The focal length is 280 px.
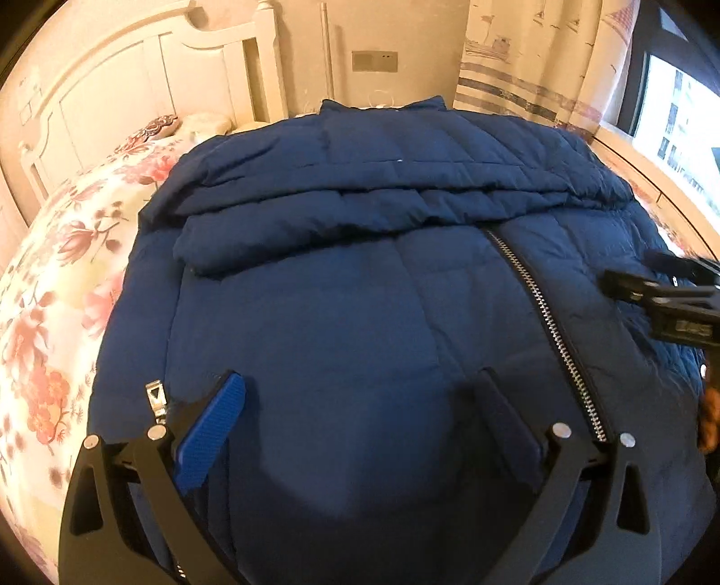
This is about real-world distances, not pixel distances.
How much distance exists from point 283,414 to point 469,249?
0.13 m

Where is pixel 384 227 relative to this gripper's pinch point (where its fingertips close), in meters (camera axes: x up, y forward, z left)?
(0.073, 0.020, -0.014)

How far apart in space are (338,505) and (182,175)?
0.21m

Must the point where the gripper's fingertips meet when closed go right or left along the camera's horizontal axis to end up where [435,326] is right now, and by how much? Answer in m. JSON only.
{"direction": "right", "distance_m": 0.033}

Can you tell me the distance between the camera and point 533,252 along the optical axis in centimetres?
14.4

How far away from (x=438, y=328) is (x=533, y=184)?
142 mm

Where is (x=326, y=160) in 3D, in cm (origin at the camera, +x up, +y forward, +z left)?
(8.5, 15.9, 2.1)

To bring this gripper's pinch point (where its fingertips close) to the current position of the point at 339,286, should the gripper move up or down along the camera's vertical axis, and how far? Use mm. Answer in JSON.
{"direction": "up", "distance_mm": 39}

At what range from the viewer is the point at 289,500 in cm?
7.5

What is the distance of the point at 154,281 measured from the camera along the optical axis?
0.14 metres

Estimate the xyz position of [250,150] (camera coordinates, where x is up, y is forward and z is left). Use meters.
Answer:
(0.100, 0.162, 0.075)

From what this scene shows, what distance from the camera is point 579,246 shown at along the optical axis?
0.14 metres

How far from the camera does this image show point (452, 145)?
0.575 feet

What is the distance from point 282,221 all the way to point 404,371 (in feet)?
0.32

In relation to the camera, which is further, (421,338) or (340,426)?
(421,338)

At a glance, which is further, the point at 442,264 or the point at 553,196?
the point at 553,196

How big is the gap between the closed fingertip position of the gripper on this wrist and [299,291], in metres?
0.05

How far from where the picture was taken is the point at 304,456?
0.09 metres

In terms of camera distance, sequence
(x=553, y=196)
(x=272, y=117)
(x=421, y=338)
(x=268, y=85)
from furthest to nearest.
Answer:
(x=272, y=117)
(x=268, y=85)
(x=553, y=196)
(x=421, y=338)

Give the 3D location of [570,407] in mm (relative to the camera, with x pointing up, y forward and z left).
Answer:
(-48, 87, -91)

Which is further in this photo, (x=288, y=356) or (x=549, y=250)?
(x=549, y=250)

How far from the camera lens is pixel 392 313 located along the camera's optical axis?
122 millimetres

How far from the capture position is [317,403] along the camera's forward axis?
98mm

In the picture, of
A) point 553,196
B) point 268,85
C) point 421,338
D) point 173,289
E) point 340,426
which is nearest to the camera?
point 340,426

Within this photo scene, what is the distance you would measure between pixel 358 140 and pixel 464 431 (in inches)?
7.17

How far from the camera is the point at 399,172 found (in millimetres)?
158

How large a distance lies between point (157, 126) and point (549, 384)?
1.05m
